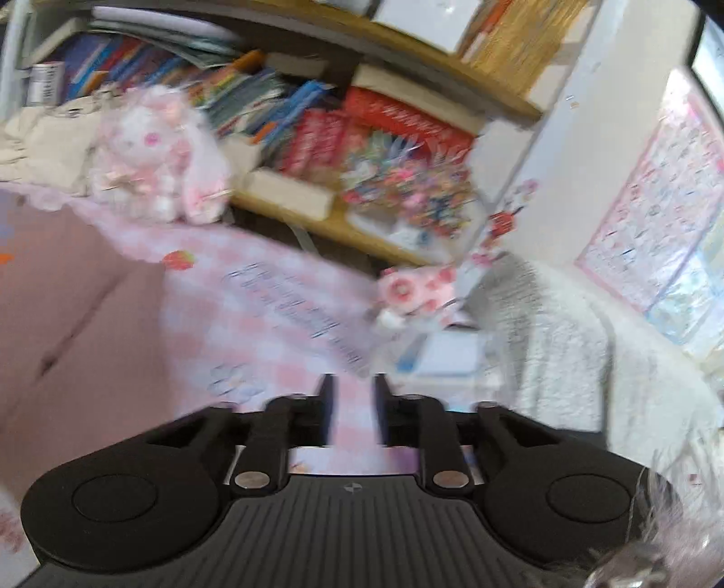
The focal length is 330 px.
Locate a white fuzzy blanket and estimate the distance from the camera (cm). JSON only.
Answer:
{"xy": [566, 352], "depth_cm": 63.8}

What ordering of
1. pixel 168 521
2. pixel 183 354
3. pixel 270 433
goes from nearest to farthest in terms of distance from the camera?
pixel 168 521 < pixel 270 433 < pixel 183 354

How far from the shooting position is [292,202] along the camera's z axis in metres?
0.470

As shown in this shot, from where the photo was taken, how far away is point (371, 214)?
50.9cm

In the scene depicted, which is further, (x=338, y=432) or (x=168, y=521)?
(x=338, y=432)

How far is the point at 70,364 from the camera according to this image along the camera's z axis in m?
0.202

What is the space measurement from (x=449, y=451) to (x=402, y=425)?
0.093ft

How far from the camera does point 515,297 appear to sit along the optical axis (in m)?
0.683

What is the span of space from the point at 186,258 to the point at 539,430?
1.287 feet

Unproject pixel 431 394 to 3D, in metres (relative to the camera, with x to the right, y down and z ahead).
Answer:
(0.082, 0.094, 0.326)

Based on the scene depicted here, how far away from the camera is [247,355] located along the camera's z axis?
30.4 cm

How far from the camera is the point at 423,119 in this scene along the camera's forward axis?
447 millimetres

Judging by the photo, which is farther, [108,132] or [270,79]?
[270,79]

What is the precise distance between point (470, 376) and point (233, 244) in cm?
33.5

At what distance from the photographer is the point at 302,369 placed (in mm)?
317

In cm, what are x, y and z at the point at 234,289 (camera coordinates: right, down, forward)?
(-12.9, -1.4, 36.3)

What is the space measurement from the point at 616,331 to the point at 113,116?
114.0cm

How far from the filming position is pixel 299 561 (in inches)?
1.46
